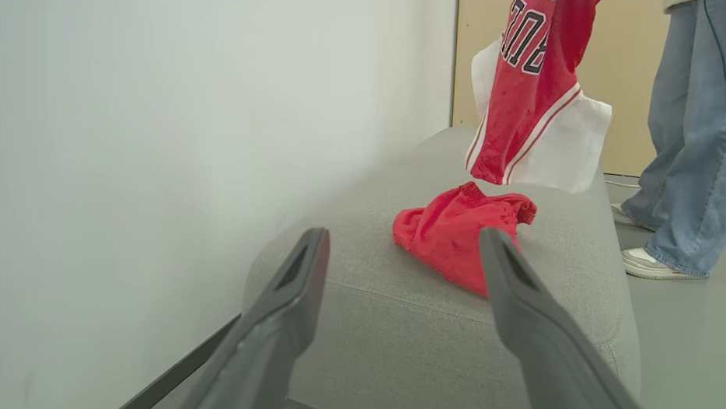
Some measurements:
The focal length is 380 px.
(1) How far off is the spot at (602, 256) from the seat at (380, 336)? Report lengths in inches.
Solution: ~13.8 inches
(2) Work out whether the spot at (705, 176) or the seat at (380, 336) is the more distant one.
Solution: the spot at (705, 176)
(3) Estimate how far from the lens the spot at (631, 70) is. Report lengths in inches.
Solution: ~62.7 inches
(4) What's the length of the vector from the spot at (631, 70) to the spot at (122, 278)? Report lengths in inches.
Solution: ~79.9 inches
